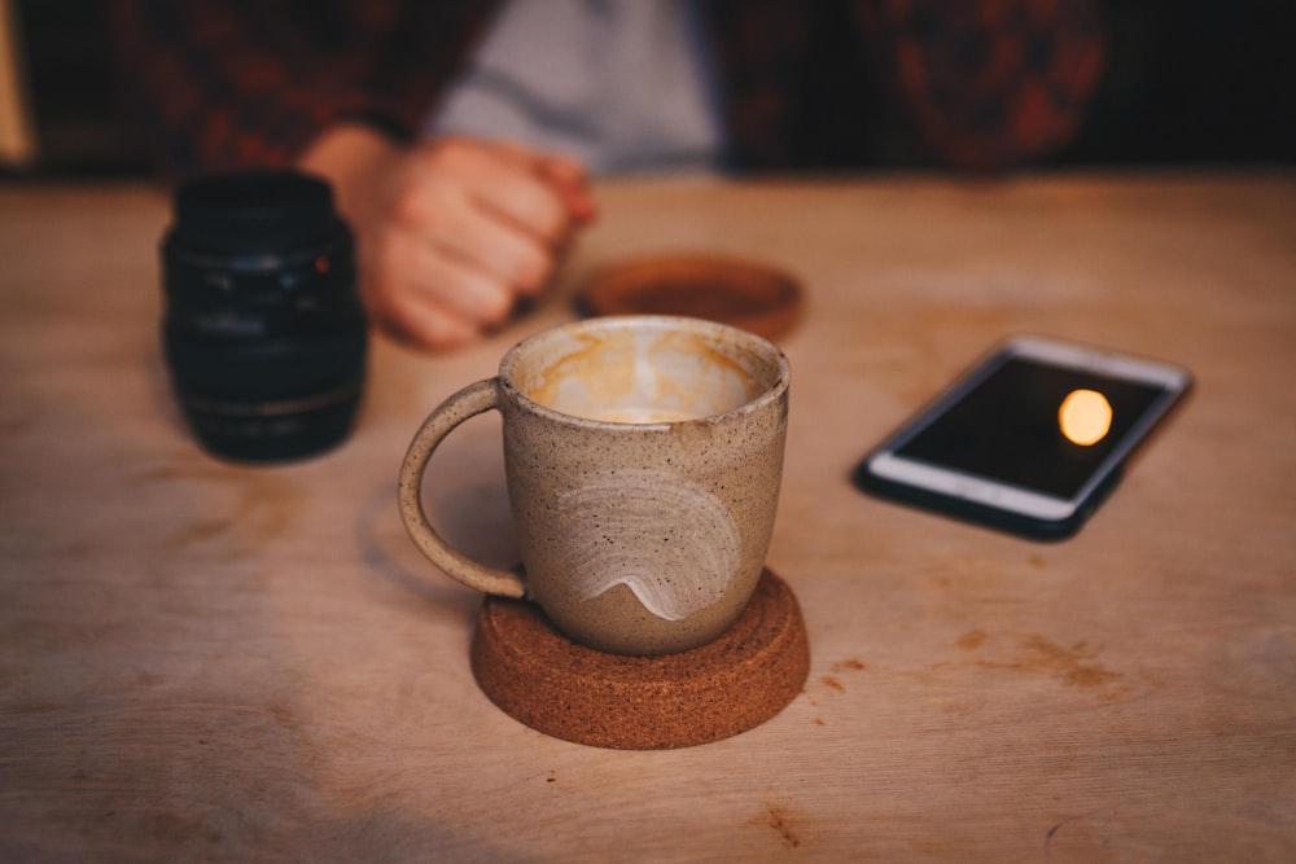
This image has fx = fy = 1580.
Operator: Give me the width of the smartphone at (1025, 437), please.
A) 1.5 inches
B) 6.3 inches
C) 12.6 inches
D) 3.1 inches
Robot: D
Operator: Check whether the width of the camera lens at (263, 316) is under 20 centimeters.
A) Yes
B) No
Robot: A
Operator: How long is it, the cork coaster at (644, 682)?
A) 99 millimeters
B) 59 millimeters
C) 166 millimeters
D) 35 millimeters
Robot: A
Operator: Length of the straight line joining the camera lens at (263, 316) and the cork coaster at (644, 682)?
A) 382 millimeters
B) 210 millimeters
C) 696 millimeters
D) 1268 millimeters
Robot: B
